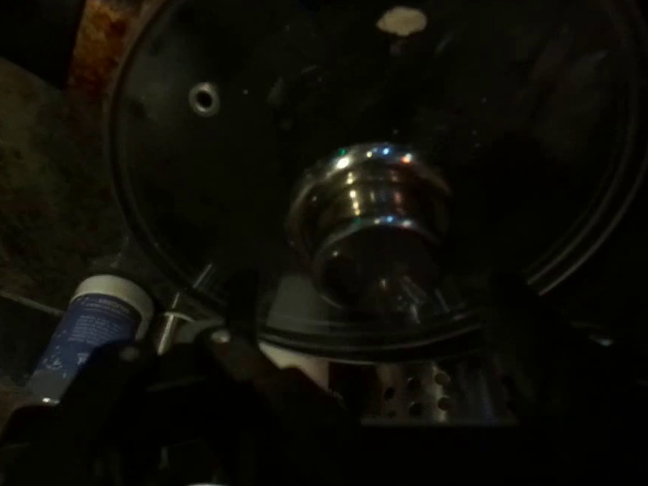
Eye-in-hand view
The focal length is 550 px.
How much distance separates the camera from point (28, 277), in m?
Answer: 0.303
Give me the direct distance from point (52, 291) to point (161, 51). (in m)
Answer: 0.202
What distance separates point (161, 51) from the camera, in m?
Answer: 0.164
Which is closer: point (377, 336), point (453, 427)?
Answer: point (453, 427)
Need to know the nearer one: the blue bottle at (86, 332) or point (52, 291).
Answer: blue bottle at (86, 332)
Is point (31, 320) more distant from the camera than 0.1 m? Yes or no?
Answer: Yes.
